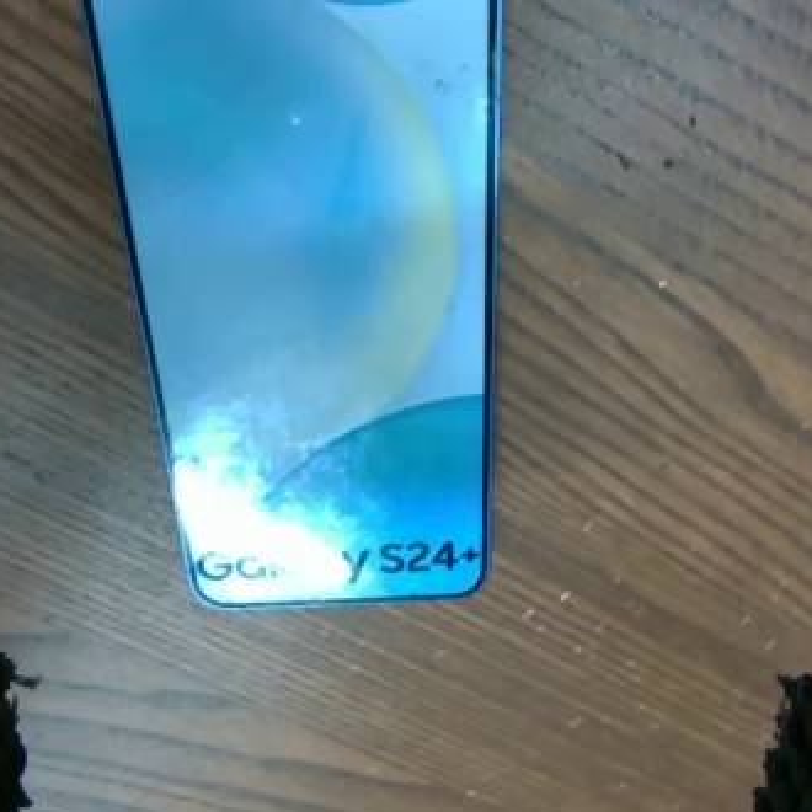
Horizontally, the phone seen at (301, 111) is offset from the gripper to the left.
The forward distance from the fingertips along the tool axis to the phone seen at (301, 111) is 9.3 cm.
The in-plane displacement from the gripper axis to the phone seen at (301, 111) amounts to 1.9 cm left and 6.2 cm up.
